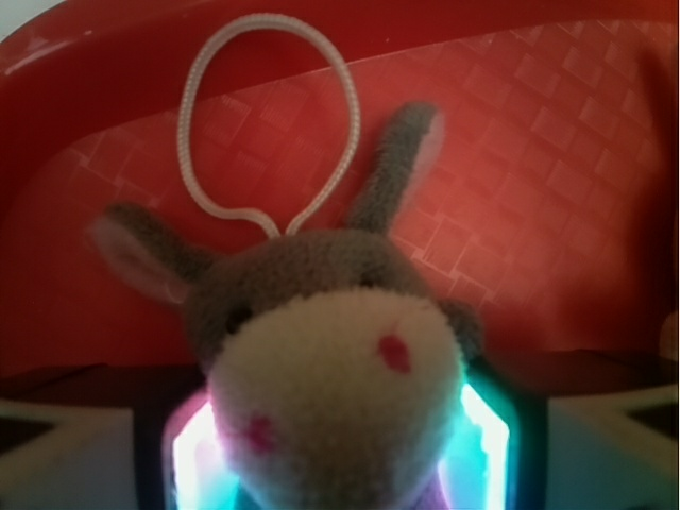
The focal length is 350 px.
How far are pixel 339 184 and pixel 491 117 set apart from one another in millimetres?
31

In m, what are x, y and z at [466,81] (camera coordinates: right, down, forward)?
(0.027, -0.033, 0.063)

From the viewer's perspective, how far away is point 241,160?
6.3 cm

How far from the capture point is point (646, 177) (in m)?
0.064

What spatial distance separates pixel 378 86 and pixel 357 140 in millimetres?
11

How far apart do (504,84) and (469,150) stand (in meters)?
0.014

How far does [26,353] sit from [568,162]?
0.365 ft

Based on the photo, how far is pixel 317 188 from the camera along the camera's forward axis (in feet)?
0.207

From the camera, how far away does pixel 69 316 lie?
0.064 m

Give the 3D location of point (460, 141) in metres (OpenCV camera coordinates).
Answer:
(0.025, -0.022, 0.063)

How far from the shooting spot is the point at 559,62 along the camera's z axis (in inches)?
2.48

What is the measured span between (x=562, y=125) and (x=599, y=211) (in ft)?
0.059

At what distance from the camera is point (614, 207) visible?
6.4 centimetres

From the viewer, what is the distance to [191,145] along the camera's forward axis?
0.204ft

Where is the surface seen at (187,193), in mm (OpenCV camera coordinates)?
(-24, -12, 63)

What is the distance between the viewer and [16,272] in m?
0.063

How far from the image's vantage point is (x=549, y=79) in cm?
6.3

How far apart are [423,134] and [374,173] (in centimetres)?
1.2
